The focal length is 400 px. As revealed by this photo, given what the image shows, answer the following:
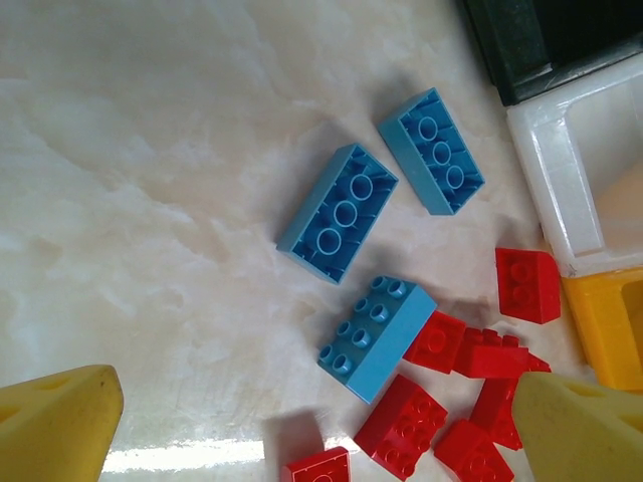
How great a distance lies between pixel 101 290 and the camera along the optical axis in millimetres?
170

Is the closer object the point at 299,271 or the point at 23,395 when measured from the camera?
the point at 23,395

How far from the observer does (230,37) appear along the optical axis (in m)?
0.187

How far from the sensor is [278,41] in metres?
0.197

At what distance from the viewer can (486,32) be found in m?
0.222

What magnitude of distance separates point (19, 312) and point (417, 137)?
202mm

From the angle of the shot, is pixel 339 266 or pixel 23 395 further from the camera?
pixel 339 266

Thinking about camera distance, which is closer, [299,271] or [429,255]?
[299,271]

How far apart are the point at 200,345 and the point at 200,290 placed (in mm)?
27

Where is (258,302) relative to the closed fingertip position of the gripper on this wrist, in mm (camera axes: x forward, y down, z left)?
(107, -5, 29)

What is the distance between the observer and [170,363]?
7.26 inches

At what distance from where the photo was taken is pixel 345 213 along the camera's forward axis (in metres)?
0.198

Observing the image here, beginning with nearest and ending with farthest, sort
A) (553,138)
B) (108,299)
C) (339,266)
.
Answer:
(108,299)
(339,266)
(553,138)

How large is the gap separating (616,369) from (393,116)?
0.823 feet

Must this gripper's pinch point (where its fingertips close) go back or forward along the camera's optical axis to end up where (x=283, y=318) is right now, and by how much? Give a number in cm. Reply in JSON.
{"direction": "forward", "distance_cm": 11.4}

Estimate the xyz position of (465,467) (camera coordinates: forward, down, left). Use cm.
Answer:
(24.2, 13.8, -9.3)

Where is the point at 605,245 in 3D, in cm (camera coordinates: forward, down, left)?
(25.3, 0.1, -18.8)

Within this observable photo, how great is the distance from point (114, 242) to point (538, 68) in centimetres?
23.9

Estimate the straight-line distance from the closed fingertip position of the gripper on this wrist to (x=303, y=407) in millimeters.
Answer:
134

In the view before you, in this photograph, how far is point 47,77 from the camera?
0.157m

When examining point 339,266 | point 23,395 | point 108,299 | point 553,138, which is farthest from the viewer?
point 553,138

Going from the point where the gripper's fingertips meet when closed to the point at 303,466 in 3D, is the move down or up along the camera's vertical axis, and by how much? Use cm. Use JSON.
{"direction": "down", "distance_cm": 7.5}

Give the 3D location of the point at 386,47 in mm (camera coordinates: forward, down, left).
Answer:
(224, -112, -41)

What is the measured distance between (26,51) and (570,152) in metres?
0.278

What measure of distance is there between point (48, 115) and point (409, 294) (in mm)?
180

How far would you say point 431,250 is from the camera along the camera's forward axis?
247 mm

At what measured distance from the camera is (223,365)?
0.640 feet
